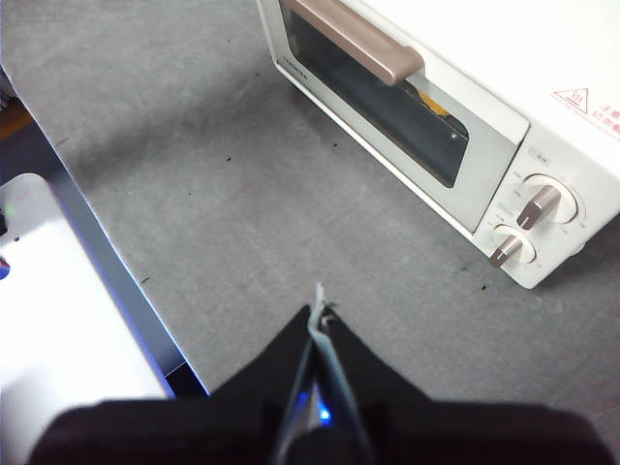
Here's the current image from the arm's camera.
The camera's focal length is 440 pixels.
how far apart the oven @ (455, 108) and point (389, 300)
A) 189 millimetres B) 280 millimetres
A
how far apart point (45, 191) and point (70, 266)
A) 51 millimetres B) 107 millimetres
B
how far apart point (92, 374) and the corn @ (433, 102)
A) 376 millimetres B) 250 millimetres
A
